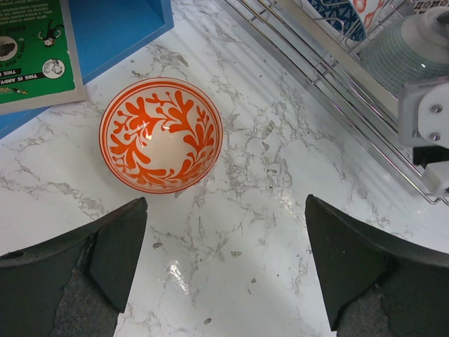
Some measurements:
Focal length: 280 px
Q: Should the hand be moved left or right to match up with the green card located at (28, 42)?
A: left
Q: Say the depth of the green card located at (28, 42). Measure in inches. Digits only.
A: 11.4
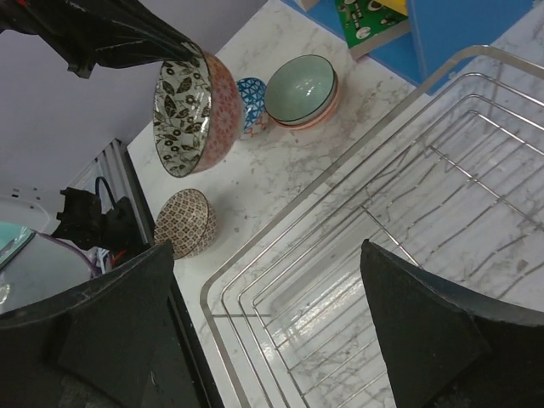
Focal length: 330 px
Q: Should the hand be moved left or right to match up with the held bowl located at (187, 102)?
A: left
Q: Say the depth of the chrome rack located at (390, 234). Measure in inches. Digits only.
A: 16.1
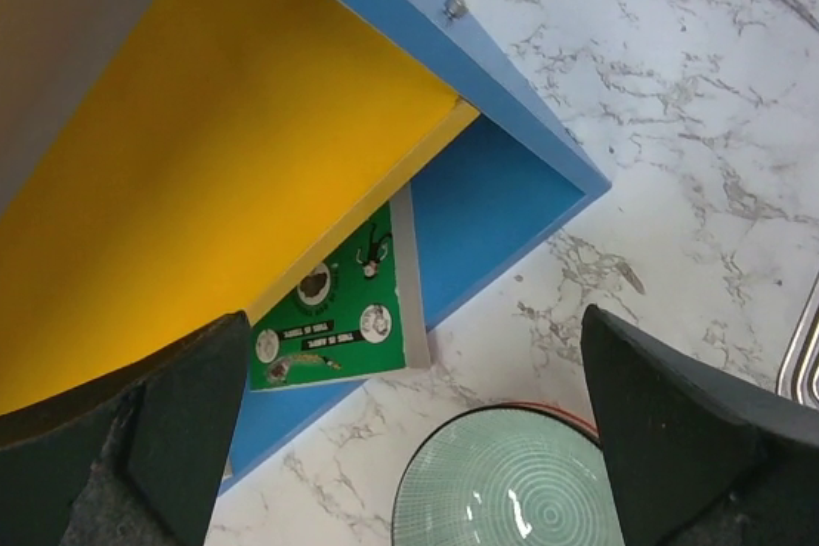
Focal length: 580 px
Q: Should the hand be moved left or right to match up with the green bowl located at (509, 517)?
A: right
Q: Say the depth of the green bowl located at (509, 517). Measure in inches. Digits only.
A: 10.8
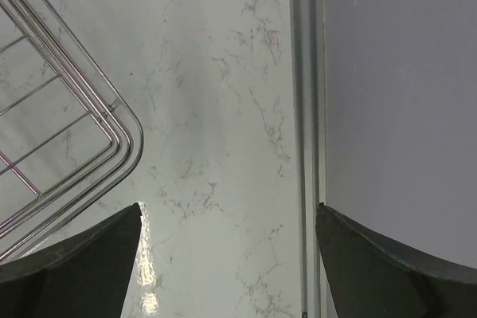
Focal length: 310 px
Q: Should the hand be moved left or right to match up with the rack located at (130, 131)?
A: left
Q: Say the depth of the rack located at (130, 131). Measure in inches. Digits only.
A: 10.0
